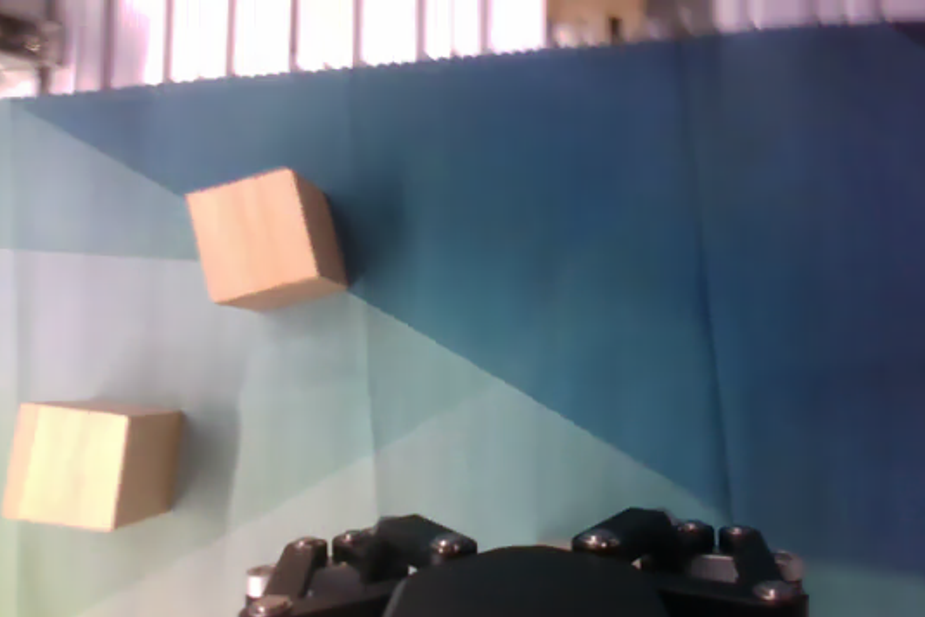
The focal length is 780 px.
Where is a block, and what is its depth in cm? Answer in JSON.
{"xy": [95, 450], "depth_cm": 41.0}
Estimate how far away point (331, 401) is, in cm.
46.7
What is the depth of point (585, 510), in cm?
45.5
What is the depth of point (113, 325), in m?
0.476
